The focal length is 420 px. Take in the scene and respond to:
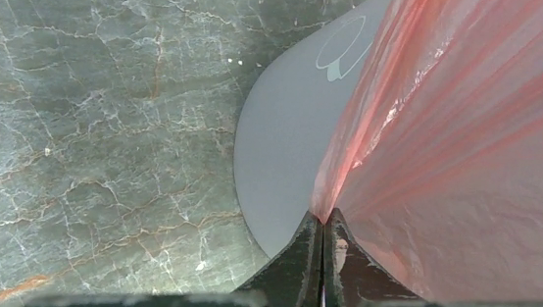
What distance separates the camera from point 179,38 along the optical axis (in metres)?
0.26

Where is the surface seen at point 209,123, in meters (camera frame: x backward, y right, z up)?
(-0.271, -0.037, 0.019)

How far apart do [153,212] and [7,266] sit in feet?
0.23

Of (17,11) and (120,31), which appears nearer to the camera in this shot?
(17,11)

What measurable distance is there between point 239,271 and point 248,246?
1.7cm

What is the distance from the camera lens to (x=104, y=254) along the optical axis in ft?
0.79

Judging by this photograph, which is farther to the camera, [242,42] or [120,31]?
[242,42]

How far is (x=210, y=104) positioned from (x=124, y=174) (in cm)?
6.5

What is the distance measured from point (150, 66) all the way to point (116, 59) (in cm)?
1.8

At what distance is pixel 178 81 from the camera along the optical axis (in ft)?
0.85

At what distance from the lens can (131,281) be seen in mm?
247

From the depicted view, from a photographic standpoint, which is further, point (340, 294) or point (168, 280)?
point (168, 280)

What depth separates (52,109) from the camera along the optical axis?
0.23m

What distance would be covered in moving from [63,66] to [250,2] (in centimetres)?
12.0

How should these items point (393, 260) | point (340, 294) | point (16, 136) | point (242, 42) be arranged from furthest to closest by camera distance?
1. point (242, 42)
2. point (16, 136)
3. point (393, 260)
4. point (340, 294)

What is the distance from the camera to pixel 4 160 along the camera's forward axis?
0.22 m

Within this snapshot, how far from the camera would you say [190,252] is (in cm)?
26.4

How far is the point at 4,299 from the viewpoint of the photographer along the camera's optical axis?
217 millimetres

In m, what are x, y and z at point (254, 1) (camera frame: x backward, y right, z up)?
(-0.287, -0.010, 0.100)

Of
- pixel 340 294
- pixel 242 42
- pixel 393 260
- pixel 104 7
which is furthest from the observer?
pixel 242 42

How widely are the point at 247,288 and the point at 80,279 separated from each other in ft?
0.60

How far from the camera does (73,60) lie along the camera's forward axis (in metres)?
0.23

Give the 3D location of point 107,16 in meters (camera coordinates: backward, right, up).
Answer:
(-0.240, -0.086, 0.073)
